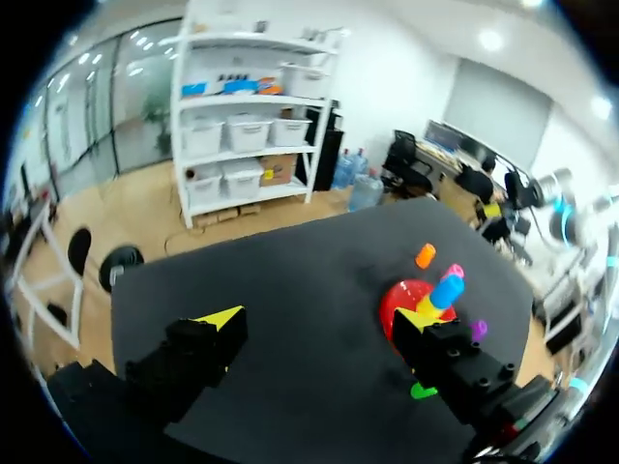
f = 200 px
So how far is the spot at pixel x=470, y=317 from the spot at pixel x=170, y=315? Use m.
0.61m
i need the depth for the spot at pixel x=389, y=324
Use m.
0.31m
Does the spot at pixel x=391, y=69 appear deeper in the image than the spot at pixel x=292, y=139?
Yes
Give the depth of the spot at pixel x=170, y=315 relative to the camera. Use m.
0.25m
